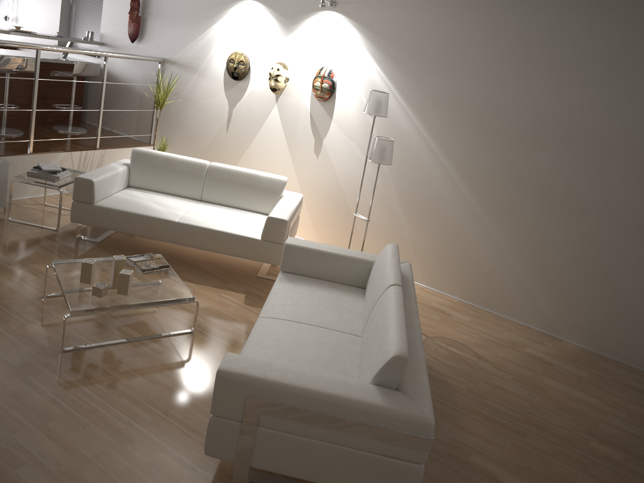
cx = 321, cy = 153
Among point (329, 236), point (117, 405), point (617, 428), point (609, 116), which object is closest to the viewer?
point (117, 405)

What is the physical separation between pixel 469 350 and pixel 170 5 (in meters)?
4.84

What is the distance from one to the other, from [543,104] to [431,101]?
3.03 feet

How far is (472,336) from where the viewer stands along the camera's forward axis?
419cm

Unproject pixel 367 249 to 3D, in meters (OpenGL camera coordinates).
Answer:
(0.44, -0.92, -5.26)

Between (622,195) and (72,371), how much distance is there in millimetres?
3880

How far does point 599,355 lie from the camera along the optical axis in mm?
4247

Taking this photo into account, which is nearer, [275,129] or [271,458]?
[271,458]

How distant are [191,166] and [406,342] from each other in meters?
3.12

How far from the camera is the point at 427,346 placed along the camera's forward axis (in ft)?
12.8

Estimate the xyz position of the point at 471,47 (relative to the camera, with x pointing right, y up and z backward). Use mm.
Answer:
(1257, 891, -4634)

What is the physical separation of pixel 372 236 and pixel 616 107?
2331 mm

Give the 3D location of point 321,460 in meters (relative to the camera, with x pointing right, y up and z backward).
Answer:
(0.00, -1.24, -2.22)

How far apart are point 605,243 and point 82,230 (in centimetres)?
432

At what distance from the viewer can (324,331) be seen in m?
3.05

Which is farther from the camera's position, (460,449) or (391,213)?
(391,213)

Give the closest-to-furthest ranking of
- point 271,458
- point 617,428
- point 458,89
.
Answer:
point 271,458, point 617,428, point 458,89

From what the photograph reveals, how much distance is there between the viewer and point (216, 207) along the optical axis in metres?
4.87

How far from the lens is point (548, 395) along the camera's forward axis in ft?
11.7

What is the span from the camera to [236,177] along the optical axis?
497 cm

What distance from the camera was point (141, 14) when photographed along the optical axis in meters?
6.60

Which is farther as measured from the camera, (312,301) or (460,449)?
(312,301)

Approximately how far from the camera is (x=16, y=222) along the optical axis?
4769 millimetres
